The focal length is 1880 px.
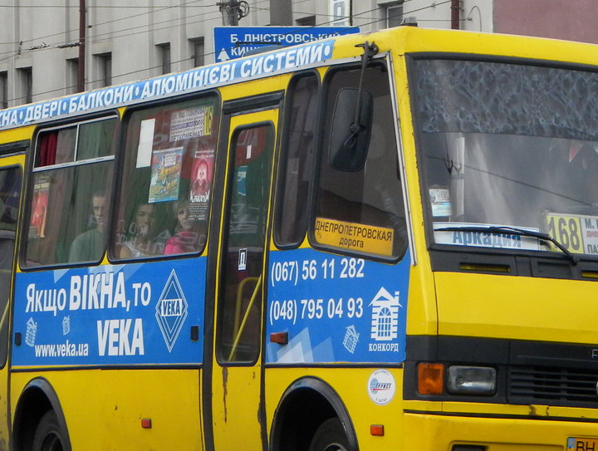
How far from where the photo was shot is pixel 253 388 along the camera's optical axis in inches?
422

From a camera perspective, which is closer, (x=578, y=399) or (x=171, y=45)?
(x=578, y=399)

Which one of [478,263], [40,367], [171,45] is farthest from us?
[171,45]

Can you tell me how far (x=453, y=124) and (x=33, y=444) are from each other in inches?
198

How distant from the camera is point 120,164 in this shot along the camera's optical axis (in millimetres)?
12703

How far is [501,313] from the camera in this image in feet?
31.0

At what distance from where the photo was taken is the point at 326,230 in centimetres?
1026

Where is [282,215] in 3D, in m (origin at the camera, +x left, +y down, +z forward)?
(0.09, -0.06, 10.64)

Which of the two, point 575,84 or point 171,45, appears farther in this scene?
point 171,45

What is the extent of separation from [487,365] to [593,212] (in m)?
1.14

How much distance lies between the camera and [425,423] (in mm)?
9274

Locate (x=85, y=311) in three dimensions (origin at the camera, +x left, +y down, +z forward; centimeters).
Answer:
(146, 59, 1282)

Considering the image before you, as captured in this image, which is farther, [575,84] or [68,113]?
[68,113]

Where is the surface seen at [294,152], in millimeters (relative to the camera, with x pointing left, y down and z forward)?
(26, -414, 10622)

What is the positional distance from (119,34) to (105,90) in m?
26.5

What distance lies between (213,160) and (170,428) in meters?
1.67

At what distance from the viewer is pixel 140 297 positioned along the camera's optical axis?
1210 centimetres

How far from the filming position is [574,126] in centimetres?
1020

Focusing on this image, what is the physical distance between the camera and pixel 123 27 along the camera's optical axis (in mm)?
39168

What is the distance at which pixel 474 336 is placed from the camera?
937cm

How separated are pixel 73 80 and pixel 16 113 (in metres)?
27.1

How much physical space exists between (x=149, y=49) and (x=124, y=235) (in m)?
26.1

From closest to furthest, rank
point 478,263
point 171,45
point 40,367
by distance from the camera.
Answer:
point 478,263 → point 40,367 → point 171,45
